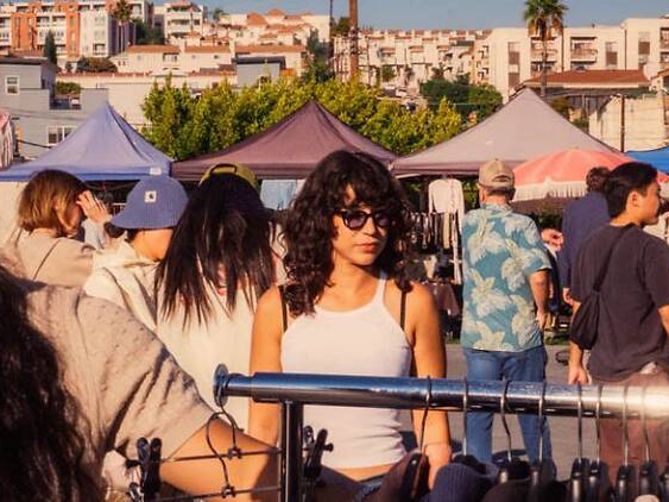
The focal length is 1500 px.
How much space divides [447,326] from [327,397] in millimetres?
15647

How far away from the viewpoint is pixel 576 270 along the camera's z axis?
23.4 ft

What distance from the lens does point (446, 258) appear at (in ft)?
68.4

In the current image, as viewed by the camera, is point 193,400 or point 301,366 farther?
point 301,366

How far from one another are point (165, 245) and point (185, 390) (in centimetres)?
343

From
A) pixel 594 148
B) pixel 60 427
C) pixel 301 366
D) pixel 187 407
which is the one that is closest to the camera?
pixel 60 427

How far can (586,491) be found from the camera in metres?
2.45

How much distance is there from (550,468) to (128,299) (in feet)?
8.77

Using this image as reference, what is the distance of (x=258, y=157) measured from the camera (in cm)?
1941

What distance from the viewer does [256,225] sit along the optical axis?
492 cm

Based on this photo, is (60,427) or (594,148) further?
(594,148)

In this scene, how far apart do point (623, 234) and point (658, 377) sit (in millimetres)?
670

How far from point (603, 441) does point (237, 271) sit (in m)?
2.53

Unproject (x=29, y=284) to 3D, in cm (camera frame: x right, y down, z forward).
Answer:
(-38, 4, 185)

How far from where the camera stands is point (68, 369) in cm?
191

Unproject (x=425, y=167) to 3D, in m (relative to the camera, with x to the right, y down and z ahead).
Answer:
(1.13, -1.03, 18.48)

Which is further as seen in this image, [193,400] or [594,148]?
[594,148]

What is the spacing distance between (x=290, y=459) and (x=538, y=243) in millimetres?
5254

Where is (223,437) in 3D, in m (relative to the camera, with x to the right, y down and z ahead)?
(-0.17, 0.28, 2.27)

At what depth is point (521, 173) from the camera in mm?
17630

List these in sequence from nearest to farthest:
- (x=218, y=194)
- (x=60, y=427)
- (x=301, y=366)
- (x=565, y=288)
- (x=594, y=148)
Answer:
1. (x=60, y=427)
2. (x=301, y=366)
3. (x=218, y=194)
4. (x=565, y=288)
5. (x=594, y=148)

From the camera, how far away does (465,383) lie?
2.67m

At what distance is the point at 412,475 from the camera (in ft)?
9.13
